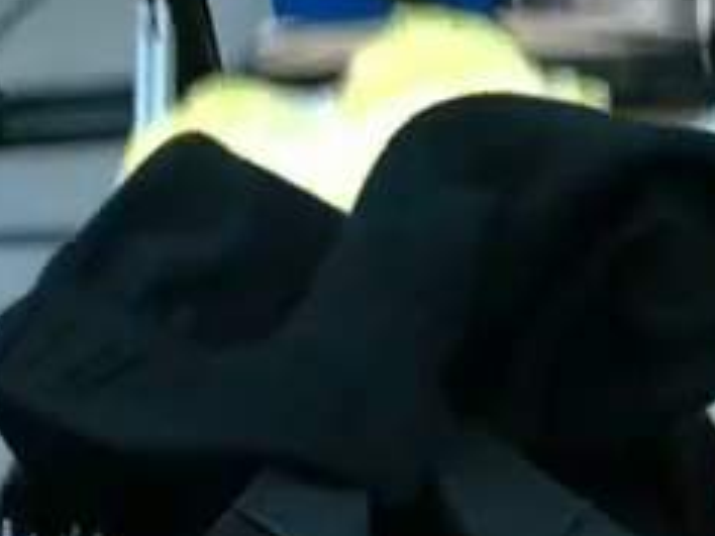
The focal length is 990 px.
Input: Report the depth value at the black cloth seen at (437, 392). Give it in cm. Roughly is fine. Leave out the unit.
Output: 9
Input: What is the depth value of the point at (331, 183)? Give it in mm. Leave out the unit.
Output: 516
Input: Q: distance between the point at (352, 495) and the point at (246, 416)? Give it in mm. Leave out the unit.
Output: 17
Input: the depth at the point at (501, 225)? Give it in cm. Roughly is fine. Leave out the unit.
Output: 10
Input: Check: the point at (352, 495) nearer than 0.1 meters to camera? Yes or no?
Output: Yes.
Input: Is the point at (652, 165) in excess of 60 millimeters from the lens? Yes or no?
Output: Yes.
